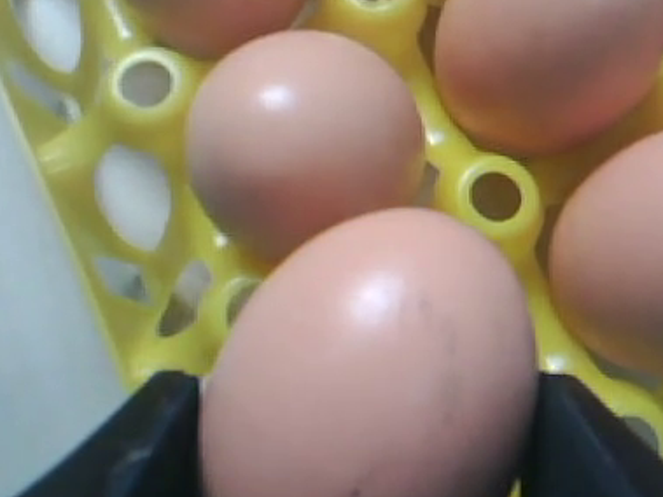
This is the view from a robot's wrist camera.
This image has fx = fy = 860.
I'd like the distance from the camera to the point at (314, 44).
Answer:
Its depth is about 14.3 cm.
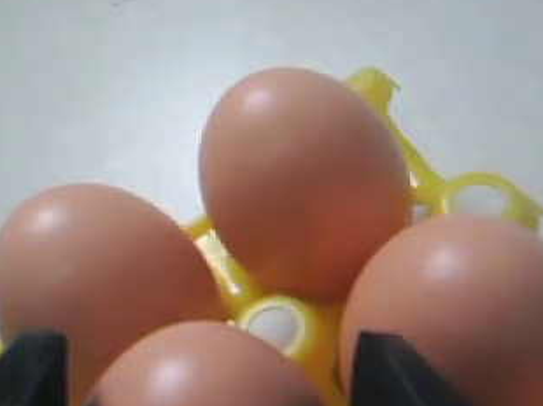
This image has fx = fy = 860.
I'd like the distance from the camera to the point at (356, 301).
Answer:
Its depth is about 14.7 cm.
